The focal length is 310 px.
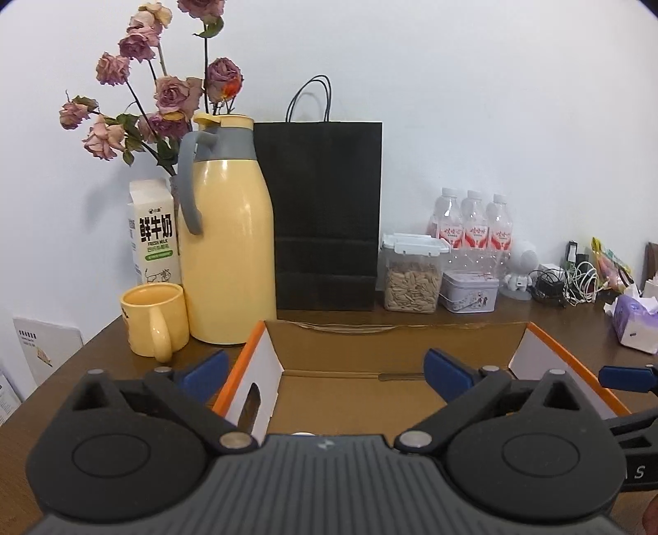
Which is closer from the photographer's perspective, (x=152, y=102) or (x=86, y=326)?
(x=152, y=102)

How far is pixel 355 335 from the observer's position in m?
0.338

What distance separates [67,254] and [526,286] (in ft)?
3.944

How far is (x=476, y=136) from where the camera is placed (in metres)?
0.573

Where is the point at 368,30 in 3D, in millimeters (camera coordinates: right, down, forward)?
(89, -527, 502)

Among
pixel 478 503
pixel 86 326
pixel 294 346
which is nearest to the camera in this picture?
pixel 478 503

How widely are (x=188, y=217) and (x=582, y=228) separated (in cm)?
93.1

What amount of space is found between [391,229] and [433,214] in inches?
3.85

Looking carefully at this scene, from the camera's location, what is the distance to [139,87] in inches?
20.51

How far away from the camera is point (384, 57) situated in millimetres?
524

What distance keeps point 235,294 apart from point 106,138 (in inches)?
12.79

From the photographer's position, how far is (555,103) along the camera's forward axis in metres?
0.534

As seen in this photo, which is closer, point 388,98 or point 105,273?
point 388,98

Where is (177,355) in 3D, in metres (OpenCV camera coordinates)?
(-0.204, 0.110, 0.375)

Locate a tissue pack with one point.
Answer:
(635,325)

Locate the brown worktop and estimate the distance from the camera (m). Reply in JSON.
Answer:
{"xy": [555, 329], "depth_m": 0.455}

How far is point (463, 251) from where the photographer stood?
59.2cm

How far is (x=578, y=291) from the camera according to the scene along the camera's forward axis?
583 mm

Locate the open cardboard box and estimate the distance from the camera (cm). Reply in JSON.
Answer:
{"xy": [403, 329], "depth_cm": 33.3}

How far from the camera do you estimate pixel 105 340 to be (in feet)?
1.256
